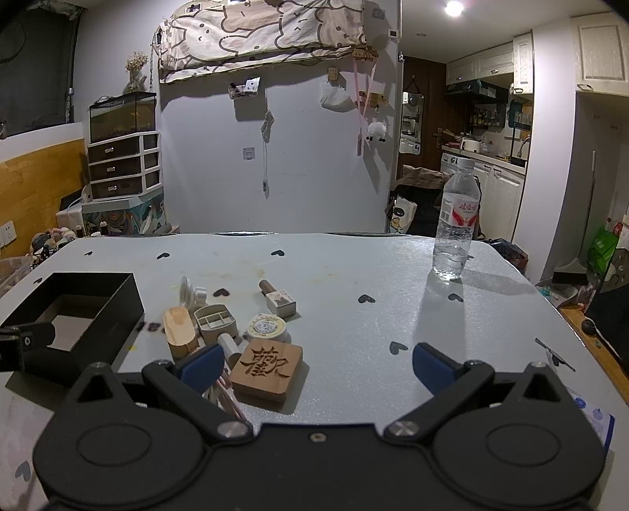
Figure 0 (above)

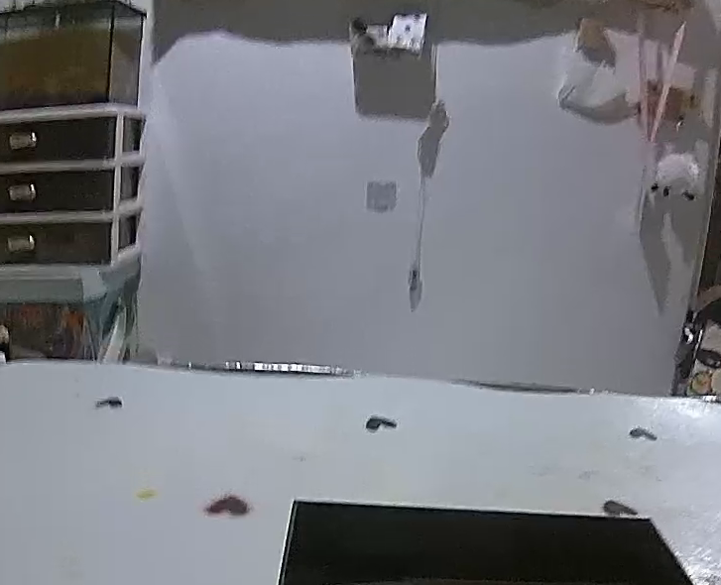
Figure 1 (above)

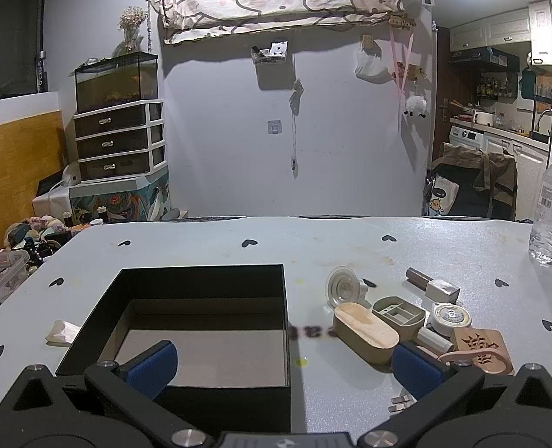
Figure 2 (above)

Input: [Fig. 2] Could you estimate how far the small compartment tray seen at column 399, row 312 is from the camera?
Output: 36.2 cm
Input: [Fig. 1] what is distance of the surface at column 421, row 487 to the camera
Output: 53.9 cm
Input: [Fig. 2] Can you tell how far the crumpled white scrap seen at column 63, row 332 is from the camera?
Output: 34.5 cm
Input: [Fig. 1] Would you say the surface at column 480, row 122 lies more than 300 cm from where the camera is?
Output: no
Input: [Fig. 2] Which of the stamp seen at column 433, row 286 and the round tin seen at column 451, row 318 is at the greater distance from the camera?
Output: the stamp
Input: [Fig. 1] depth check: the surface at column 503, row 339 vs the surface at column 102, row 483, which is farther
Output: the surface at column 503, row 339
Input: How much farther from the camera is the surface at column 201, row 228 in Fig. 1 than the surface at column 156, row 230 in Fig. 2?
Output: 81.0 cm
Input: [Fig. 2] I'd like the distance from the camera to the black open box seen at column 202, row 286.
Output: 36.7 cm
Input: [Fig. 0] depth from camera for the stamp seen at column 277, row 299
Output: 41.5 cm
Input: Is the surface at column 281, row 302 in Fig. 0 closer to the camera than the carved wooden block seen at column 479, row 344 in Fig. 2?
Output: no
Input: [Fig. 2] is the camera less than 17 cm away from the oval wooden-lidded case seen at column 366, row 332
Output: no
